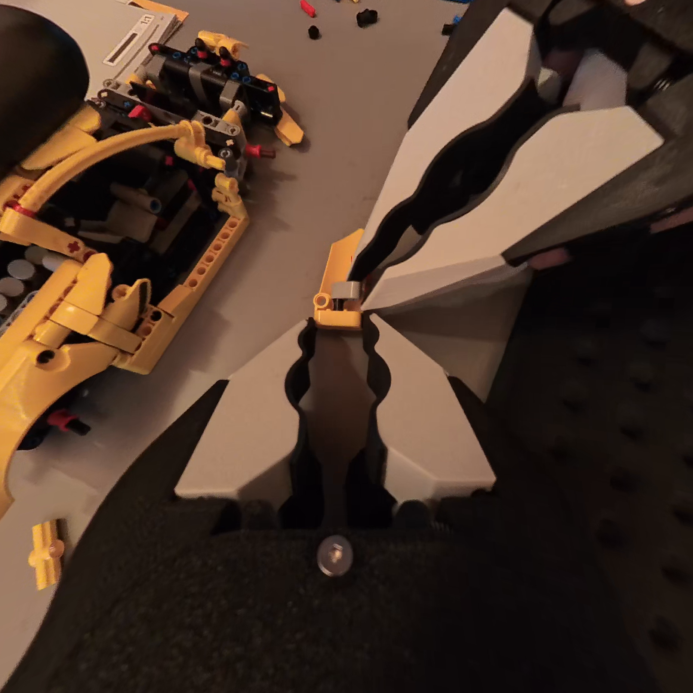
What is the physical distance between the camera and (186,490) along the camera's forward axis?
0.063 meters

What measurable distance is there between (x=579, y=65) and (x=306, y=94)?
0.168 m

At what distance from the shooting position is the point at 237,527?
0.064m

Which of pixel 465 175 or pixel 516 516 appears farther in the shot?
pixel 465 175

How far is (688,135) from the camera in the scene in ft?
0.227

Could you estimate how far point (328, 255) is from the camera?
0.169 meters

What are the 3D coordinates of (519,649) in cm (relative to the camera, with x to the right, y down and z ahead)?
(2.3, 4.1, 4.1)

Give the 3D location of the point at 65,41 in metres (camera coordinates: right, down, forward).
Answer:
(-0.096, -0.104, 0.101)

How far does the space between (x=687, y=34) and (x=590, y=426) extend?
0.120m

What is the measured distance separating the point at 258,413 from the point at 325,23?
0.295 meters

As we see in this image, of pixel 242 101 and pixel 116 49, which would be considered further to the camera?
pixel 116 49

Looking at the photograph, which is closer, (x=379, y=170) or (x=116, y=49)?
(x=379, y=170)

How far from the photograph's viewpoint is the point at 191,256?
0.536ft

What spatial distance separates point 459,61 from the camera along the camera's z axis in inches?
3.96

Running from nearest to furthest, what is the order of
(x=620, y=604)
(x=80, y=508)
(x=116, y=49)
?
1. (x=620, y=604)
2. (x=80, y=508)
3. (x=116, y=49)

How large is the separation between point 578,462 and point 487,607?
0.106 m

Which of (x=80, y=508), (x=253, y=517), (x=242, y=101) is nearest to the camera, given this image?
(x=253, y=517)

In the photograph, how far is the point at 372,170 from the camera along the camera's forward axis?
18.6 centimetres

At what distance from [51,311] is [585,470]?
0.698ft

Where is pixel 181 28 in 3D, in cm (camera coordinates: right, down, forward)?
(-12.2, -23.6, 22.0)

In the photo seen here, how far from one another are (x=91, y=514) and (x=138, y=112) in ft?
0.665

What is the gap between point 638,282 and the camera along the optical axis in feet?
0.474

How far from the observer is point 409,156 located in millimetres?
113
